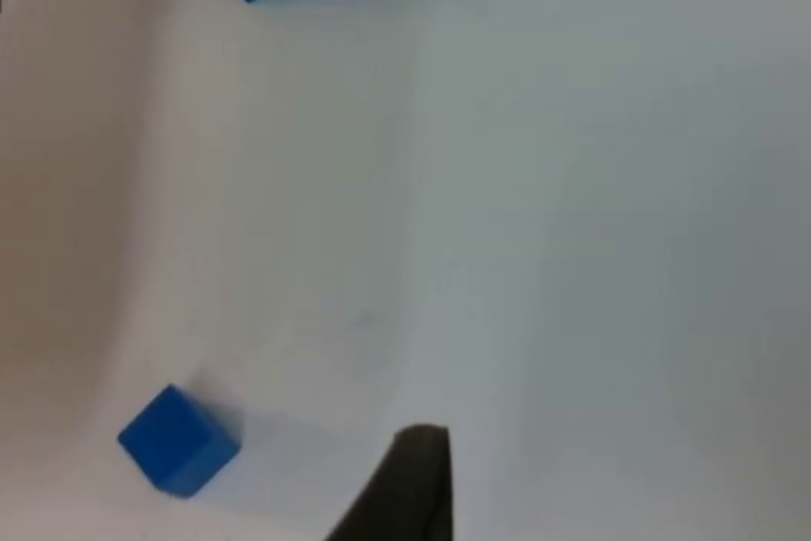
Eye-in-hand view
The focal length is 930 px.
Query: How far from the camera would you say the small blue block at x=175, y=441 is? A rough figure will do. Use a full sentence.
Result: The small blue block at x=175, y=441 is at a depth of 36 centimetres.
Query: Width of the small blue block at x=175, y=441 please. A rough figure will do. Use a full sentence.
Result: To fit around the small blue block at x=175, y=441, the fingers should spread 4 centimetres.
